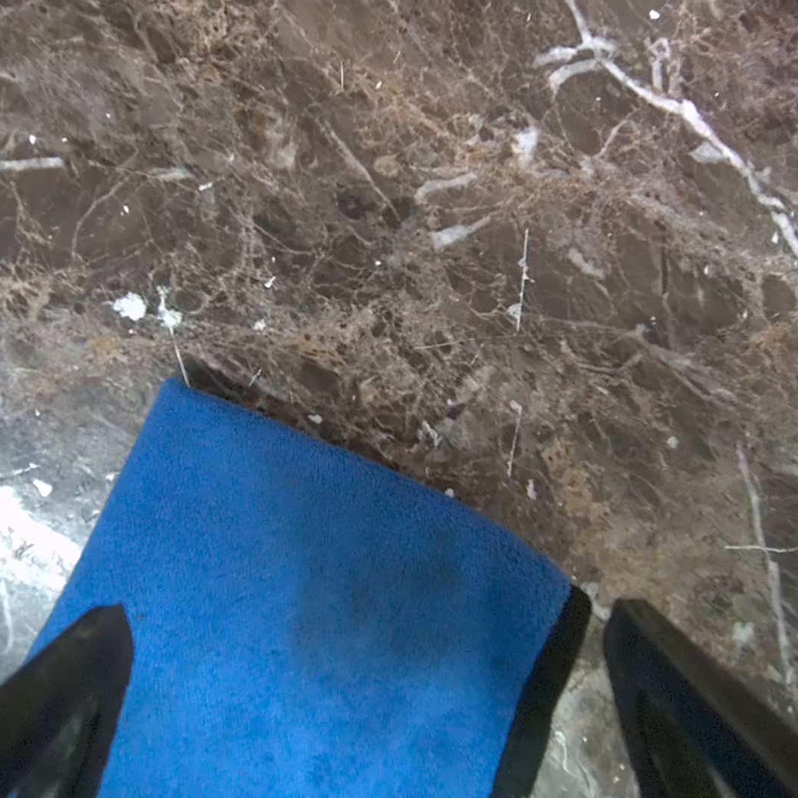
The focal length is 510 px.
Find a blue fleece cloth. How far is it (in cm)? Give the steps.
Position in the image: (342, 614)
Opposite edges: (79, 563), (506, 739)
Apparent span = sqrt((506 - 79)^2 + (739 - 563)^2) = 462 px
Real span ≈ 13.3 cm
Depth = focal length * real span / apparent span = 510 * 13.3 / 462 = 14.7 cm
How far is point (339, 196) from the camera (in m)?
0.177
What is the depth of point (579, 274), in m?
0.187
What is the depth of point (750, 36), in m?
0.207
